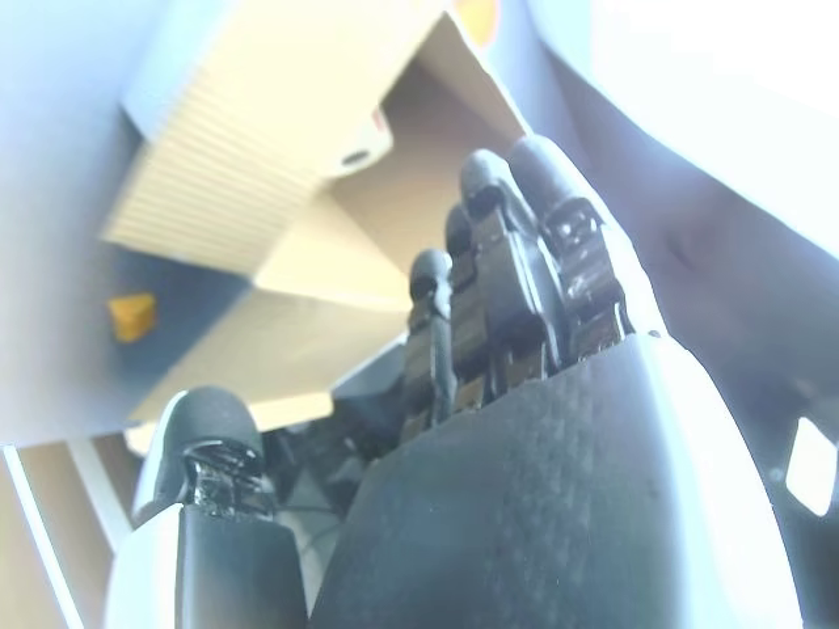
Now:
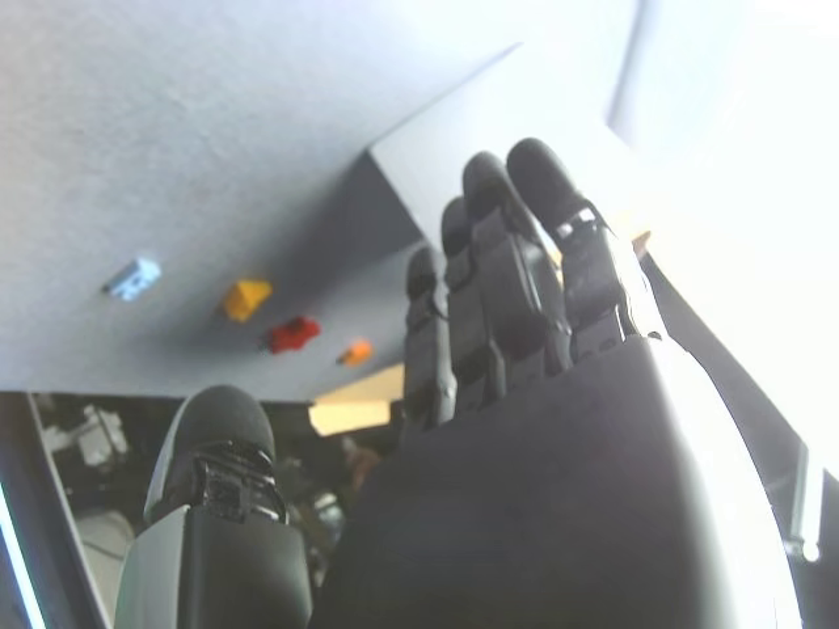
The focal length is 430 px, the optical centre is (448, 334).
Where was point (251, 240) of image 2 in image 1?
[75, 255]
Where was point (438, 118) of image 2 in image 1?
[175, 30]
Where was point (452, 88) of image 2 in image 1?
out of view
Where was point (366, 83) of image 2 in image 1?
[42, 21]
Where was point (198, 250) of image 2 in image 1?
[20, 282]
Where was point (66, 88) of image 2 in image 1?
out of view
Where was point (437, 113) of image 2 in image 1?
[173, 24]
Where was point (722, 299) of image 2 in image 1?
[754, 153]
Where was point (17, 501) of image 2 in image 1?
[64, 543]
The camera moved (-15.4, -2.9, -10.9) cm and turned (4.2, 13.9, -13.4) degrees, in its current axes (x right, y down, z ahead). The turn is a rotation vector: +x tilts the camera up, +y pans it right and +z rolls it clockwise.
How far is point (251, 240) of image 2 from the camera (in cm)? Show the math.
In image 1: (75, 255)
Lens distortion: small
Corrected for the turn = (75, 255) rotated by (-4.2, -13.9, 13.4) degrees = (-111, 148)
Disparity in x = -111 − 251 = -362 px
Pixels from centre = -111 − 448 = -559 px
Depth = (focal length × move right − pixels from centre × move ahead) / disparity = (430 × (-15.4) − (-559) × (-10.9)) / (-362) = (-6622 − 6093.1) / (-362) = -12715.1 / (-362) = 35.1 cm
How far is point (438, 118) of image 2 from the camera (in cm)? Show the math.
In image 1: (175, 30)
Lens distortion: small
Corrected for the turn = (175, 30) rotated by (-4.2, -13.9, 13.4) degrees = (116, -48)
Disparity in x = 116 − 438 = -322 px
Pixels from centre = 116 − 448 = -332 px
Depth = (focal length × move right − pixels from centre × move ahead) / disparity = (430 × (-15.4) − (-332) × (-10.9)) / (-322) = (-6622 − 3618.8) / (-322) = -10240.8 / (-322) = 31.8 cm
